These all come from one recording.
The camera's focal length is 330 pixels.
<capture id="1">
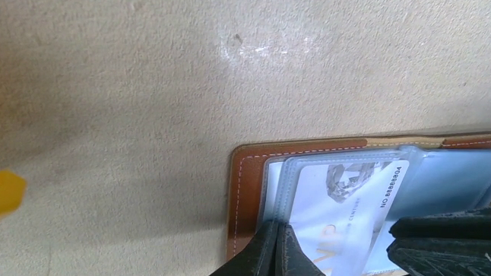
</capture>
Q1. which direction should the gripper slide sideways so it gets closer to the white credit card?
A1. right

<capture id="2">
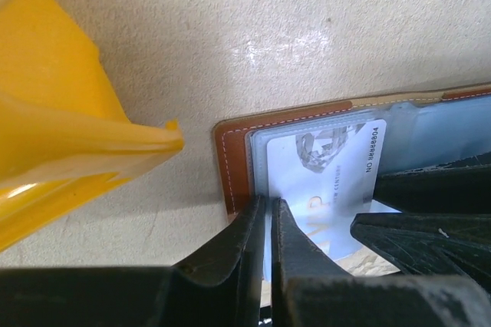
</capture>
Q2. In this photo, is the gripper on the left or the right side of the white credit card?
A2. left

